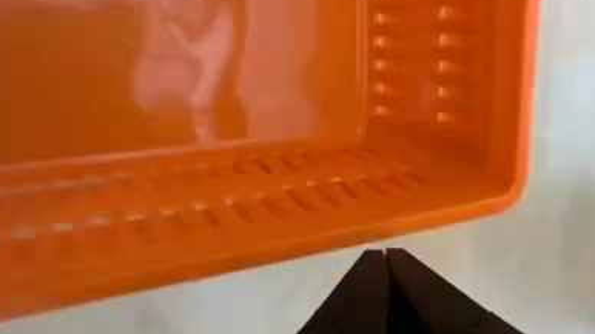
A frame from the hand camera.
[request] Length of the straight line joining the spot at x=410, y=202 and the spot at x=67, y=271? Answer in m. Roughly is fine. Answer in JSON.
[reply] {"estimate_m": 0.07}
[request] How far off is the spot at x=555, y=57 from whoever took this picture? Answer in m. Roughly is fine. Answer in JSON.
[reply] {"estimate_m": 0.21}
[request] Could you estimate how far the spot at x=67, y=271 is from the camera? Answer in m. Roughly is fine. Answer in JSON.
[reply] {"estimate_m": 0.09}
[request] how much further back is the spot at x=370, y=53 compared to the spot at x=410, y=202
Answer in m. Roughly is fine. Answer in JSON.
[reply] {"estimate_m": 0.05}
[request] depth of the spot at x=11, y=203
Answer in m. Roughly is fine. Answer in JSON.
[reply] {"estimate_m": 0.12}
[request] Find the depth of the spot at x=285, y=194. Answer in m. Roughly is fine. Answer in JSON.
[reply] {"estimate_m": 0.12}
